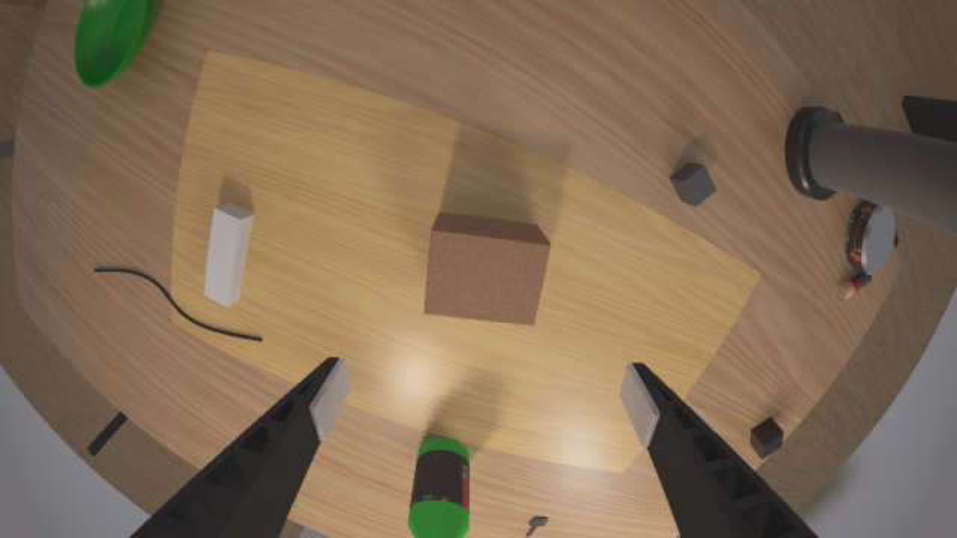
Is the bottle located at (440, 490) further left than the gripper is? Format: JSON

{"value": true}

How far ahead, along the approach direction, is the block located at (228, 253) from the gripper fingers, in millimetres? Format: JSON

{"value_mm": 131}

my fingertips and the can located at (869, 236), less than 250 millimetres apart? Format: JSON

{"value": false}

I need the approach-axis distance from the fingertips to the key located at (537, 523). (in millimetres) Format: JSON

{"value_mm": 170}

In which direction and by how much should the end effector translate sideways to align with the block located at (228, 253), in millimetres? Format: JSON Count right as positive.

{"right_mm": -205}

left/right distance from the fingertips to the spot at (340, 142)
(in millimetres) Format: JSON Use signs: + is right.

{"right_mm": -106}

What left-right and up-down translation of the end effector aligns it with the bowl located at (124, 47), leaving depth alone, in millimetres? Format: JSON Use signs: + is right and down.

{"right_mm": -344, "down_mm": -213}

